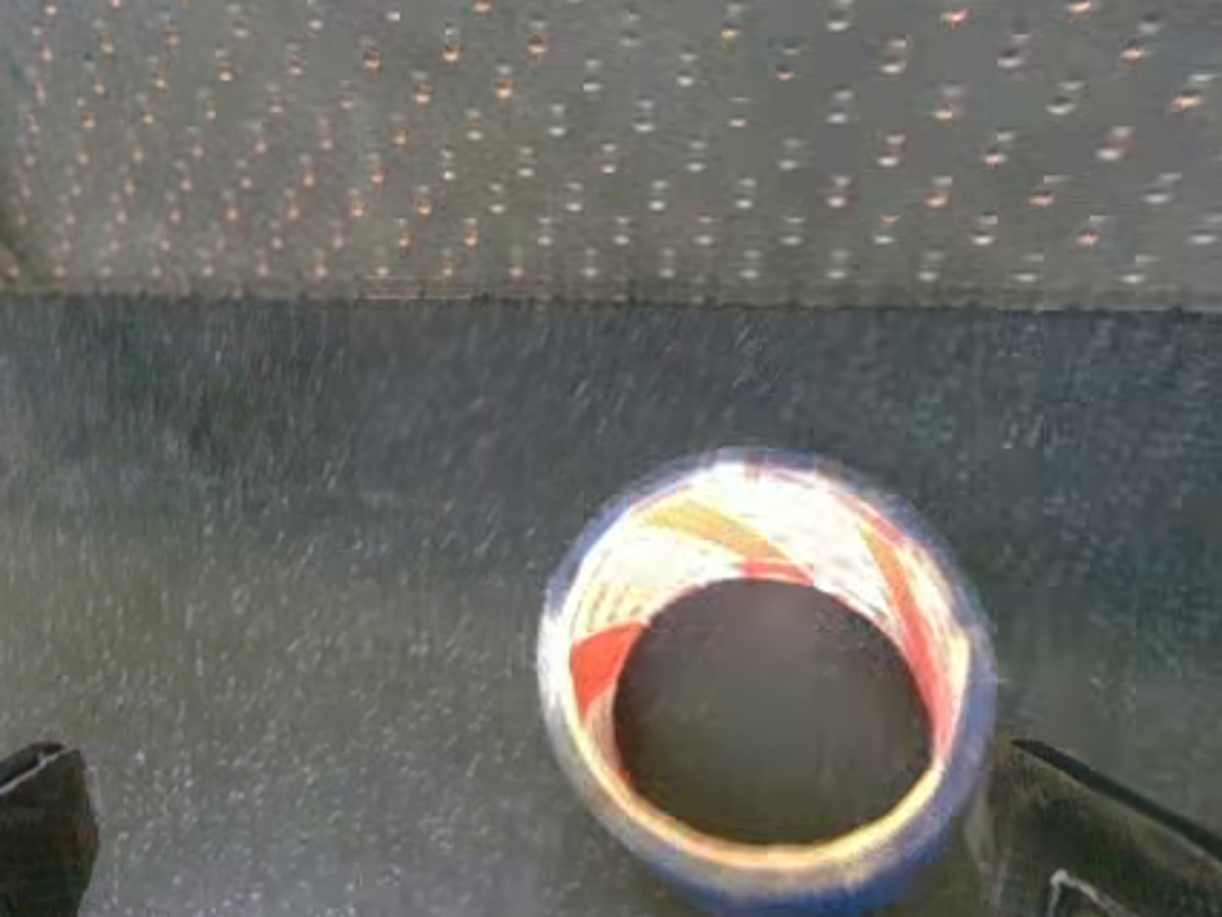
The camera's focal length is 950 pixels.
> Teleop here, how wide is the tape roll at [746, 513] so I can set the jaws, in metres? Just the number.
0.094
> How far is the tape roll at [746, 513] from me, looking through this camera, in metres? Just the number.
0.222
